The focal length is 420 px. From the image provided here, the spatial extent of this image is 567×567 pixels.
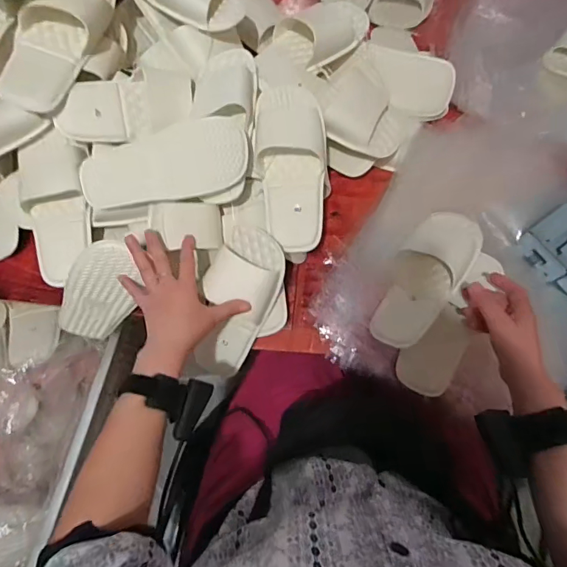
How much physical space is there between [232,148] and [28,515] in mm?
637

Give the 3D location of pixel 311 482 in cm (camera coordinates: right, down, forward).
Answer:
(3.2, 22.7, 47.9)

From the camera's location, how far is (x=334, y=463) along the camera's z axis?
0.499 meters

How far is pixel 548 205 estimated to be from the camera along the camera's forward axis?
70.9 cm

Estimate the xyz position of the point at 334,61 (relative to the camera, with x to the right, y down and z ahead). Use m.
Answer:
(0.082, -0.357, 0.675)

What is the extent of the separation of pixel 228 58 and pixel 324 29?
0.538 ft

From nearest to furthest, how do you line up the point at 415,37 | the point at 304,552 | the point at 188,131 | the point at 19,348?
the point at 304,552 → the point at 188,131 → the point at 19,348 → the point at 415,37

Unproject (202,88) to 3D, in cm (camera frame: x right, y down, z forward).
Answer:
(-12.3, -29.4, 63.3)

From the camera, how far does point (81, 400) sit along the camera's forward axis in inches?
29.10

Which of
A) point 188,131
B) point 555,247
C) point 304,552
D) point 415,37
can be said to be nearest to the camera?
point 304,552

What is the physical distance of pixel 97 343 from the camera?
727 millimetres

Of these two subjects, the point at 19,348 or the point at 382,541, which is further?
the point at 19,348

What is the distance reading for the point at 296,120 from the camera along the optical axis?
1.971ft

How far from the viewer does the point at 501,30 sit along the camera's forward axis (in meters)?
0.789

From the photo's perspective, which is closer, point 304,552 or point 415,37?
point 304,552

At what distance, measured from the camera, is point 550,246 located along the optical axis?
64.7 centimetres

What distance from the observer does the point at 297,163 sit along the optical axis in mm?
596

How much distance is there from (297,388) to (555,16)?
2.933ft

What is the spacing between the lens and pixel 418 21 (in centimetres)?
83.7

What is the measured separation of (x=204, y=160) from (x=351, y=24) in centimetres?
35.3

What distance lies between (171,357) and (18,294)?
346 mm

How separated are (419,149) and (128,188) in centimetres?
46.2

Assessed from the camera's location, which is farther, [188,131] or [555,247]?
[555,247]
